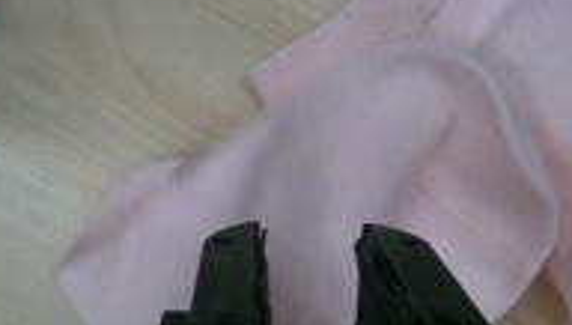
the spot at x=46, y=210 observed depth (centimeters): 17.8
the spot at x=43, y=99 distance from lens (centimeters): 17.5
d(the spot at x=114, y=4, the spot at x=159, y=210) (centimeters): 5.5
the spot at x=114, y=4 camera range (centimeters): 17.3
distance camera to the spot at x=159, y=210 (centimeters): 17.2
